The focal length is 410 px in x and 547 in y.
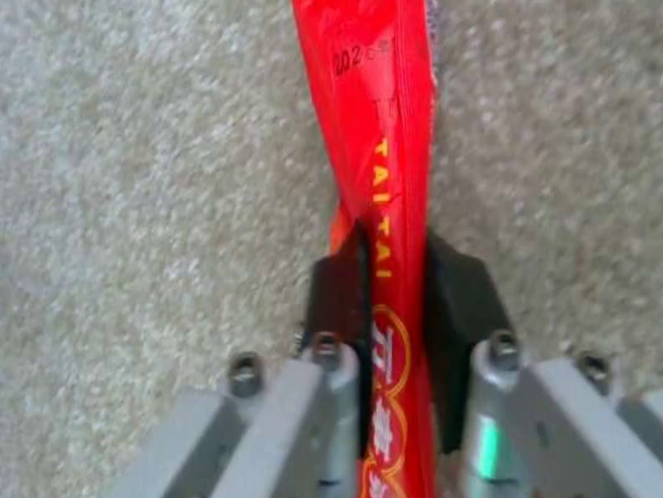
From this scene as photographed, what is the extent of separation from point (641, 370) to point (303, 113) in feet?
0.425

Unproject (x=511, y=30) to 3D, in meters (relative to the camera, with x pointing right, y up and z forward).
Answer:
(0.059, 0.053, 0.130)

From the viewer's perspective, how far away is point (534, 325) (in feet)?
0.412

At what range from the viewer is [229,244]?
0.176 metres

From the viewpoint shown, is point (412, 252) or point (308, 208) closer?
point (412, 252)

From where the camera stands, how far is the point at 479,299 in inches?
3.60

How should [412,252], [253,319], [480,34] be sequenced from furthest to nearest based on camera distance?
[253,319] > [480,34] > [412,252]

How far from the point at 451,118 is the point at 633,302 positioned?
0.229 feet

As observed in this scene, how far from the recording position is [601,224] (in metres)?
0.117

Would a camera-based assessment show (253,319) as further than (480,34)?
Yes

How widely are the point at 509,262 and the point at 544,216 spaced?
0.015m

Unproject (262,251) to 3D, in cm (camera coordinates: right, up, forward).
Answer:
(-2.8, -0.1, 17.0)

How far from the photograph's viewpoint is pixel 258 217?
6.70 inches

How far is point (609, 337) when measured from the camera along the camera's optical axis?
11.6cm

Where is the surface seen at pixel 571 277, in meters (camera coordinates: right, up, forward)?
(0.074, -0.006, 0.121)

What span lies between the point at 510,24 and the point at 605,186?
1.92 inches

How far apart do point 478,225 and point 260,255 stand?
0.284 feet

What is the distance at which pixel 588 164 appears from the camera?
0.390ft

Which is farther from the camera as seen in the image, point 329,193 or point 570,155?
point 329,193

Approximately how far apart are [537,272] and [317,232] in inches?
3.11

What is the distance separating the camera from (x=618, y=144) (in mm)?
115

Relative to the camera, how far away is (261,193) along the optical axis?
0.553 ft

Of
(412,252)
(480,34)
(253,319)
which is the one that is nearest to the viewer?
(412,252)
